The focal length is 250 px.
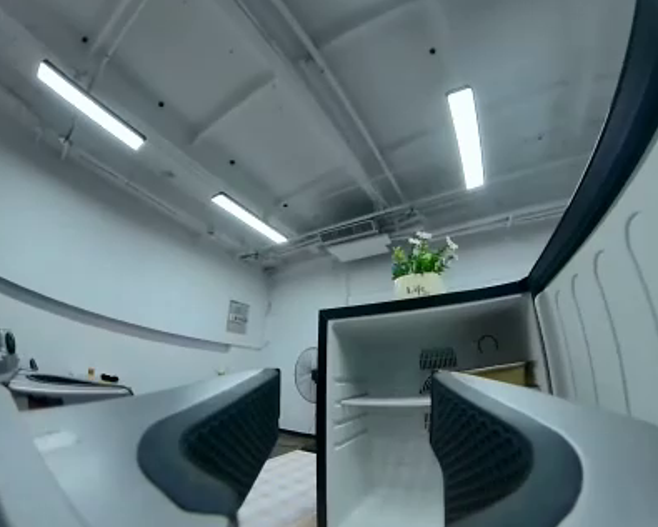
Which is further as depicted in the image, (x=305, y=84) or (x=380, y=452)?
(x=305, y=84)

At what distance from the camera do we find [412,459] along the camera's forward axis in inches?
19.03

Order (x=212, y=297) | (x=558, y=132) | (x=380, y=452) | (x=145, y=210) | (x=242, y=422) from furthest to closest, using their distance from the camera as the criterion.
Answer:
1. (x=212, y=297)
2. (x=145, y=210)
3. (x=558, y=132)
4. (x=380, y=452)
5. (x=242, y=422)

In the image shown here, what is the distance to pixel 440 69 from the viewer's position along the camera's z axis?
194.6 centimetres

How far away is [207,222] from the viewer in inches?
146.16

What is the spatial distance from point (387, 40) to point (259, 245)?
11.591ft

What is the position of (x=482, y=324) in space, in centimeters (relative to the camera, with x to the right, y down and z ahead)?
(34.7, 14.3, 50.8)

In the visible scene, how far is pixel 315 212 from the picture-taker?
154.46 inches

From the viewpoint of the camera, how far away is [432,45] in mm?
1751

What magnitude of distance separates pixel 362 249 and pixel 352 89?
2232mm

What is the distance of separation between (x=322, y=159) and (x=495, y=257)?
2625 millimetres

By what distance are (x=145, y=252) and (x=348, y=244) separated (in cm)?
293.8

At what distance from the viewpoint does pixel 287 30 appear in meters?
1.65

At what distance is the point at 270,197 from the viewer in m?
3.64

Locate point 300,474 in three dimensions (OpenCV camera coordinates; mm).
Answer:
(-110, 724, 728)

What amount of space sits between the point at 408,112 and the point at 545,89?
5.416 feet

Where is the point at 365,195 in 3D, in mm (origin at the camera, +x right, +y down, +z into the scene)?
(521, -974, 3514)

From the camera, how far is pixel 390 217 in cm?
342.9

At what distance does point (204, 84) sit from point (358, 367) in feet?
9.32

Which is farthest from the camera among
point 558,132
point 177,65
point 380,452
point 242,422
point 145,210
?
point 145,210

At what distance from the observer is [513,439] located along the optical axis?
45mm

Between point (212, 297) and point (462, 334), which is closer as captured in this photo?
point (462, 334)

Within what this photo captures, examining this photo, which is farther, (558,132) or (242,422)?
(558,132)
